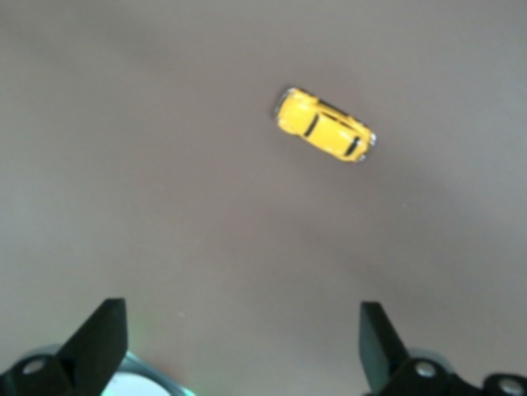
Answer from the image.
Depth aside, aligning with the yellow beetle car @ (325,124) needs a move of 6.8 centimeters to the right and 7.2 centimeters up.
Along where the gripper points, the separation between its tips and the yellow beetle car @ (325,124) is 26.1 centimeters.
